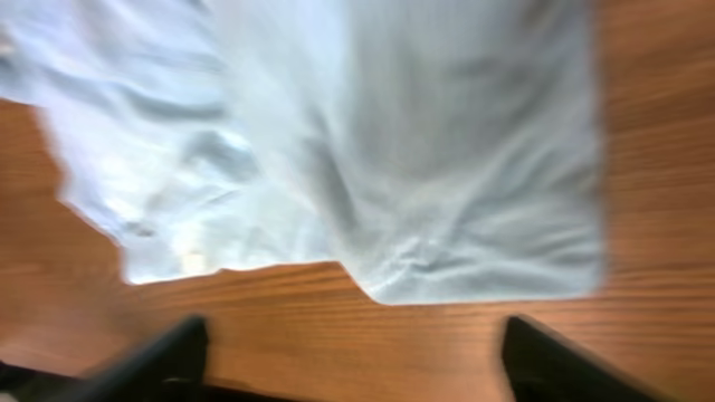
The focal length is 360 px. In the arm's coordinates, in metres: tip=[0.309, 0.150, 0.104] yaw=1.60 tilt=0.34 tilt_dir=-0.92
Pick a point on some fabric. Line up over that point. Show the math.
Fabric: at (363, 133)
Spot straight below the gripper: (418, 139)
Gap right in the image ≈ -0.029 m
Gap up in the image ≈ -0.001 m
Image right, in the arm's axes = (cos(yaw), sin(yaw)) = (cos(1.60), sin(1.60)) = (-0.029, 1.000)
Image up, in the arm's axes = (-sin(yaw), cos(yaw)) = (-1.000, -0.029)
Move = gap right × image right + gap up × image up = -0.029 × (-0.029, 1.000) + (-0.001) × (-1.000, -0.029) = (0.002, -0.029) m
New position = tip + move = (0.309, 0.150) + (0.002, -0.029) = (0.311, 0.121) m
Length of the move = √(0.002² + (-0.029)²) = 0.029 m
Lined up to begin with (within 0.02 m)? 0.029 ≥ 0.02, so no
